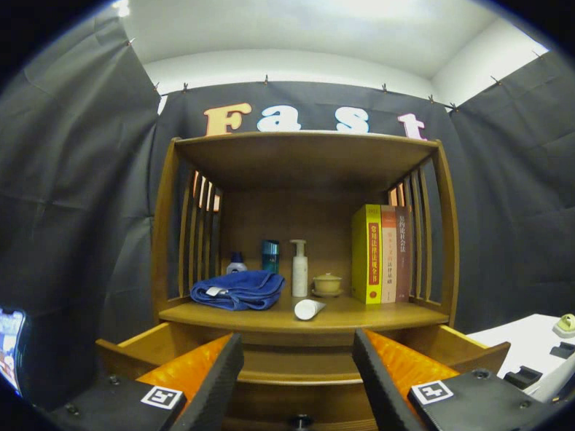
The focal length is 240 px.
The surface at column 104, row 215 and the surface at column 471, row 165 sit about 221.5 cm from each other.
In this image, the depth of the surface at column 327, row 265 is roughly 67.5 cm.
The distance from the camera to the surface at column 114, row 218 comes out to 86.9 cm.
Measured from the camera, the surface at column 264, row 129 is 139.2 cm away.
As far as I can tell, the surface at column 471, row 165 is 131.9 cm from the camera.
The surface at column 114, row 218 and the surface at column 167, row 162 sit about 74.2 cm from each other.
